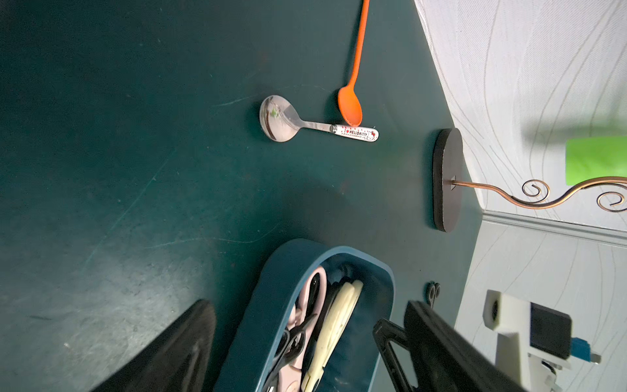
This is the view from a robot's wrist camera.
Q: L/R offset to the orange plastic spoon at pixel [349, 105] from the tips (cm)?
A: 4.4 cm to the right.
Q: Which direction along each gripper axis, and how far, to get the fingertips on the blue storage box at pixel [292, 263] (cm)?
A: 1.4 cm to the left, then 3.9 cm down, then 6.9 cm forward.
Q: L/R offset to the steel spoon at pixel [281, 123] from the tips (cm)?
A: 2.4 cm to the left.
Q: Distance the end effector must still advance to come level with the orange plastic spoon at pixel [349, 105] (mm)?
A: 201 mm.
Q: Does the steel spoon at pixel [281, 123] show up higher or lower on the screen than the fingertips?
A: Higher.
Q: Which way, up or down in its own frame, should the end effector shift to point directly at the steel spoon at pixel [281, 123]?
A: Up.
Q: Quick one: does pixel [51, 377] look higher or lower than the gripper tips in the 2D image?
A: Lower.
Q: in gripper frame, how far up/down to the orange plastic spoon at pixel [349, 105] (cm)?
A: 5.6 cm up.
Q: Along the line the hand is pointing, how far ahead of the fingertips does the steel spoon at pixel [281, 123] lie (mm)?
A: 128 mm.
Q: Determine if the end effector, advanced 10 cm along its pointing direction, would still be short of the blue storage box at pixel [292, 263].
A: No.
